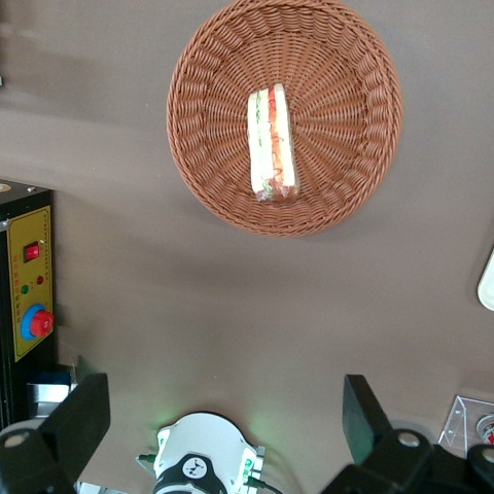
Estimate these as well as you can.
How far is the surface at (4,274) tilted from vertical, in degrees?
17
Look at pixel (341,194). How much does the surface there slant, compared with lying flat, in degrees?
59
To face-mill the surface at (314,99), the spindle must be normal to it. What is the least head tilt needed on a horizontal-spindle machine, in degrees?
89
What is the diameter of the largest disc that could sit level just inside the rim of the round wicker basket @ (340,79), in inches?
11
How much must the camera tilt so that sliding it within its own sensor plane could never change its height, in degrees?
21
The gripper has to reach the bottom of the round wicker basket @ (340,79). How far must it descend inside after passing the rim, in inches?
2
